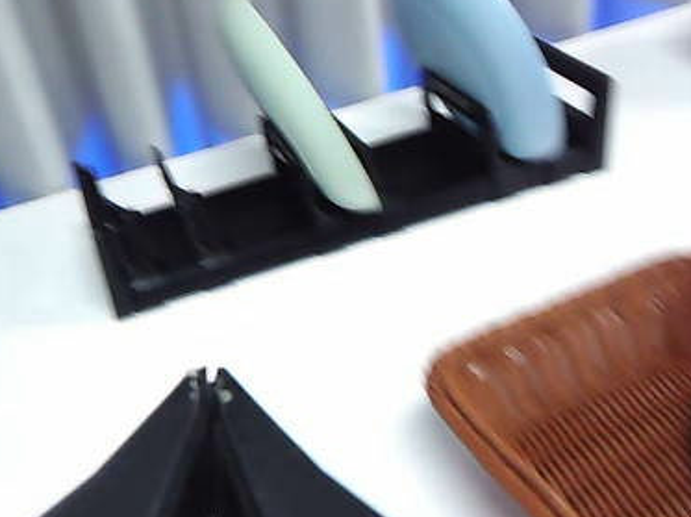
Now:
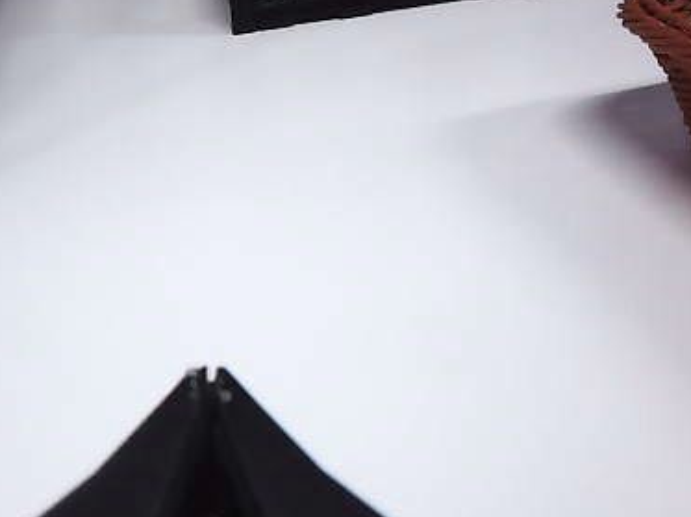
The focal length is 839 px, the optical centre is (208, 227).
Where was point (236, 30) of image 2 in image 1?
[118, 314]
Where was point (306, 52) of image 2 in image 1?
[182, 344]
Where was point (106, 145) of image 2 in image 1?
[10, 496]
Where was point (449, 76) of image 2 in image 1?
[304, 372]
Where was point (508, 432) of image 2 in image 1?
out of view
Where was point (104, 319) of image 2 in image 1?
out of view
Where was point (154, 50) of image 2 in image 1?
[46, 349]
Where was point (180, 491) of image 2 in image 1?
on the gripper
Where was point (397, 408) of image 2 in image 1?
out of view
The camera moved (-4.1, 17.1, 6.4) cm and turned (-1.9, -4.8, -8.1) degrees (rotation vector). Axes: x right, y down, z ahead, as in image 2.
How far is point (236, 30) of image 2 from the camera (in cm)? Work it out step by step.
In image 1: (118, 314)
Lens distortion: small
With the camera's turn undone = (118, 314) rotated by (1.9, 4.8, 8.1) degrees = (179, 277)
Parallax in y = 277 - 30 = 247 px
Pixels from centre = 277 - 227 = 50 px
Depth = (focal length × move down - pixels from centre × move ahead) / parallax = (839 × 17.1 - 50 × 6.4) / 247 = (14346.9 - 320) / 247 = 14026.9 / 247 = 56.8 cm
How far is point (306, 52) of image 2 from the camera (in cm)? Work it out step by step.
In image 1: (182, 344)
Lens distortion: small
With the camera's turn undone = (182, 344) rotated by (1.9, 4.8, 8.1) degrees = (238, 316)
Parallax in y = 316 - 52 = 264 px
Pixels from centre = 316 - 227 = 89 px
Depth = (focal length × move down - pixels from centre × move ahead) / parallax = (839 × 17.1 - 89 × 6.4) / 264 = (14346.9 - 569.6) / 264 = 13777.3 / 264 = 52.2 cm
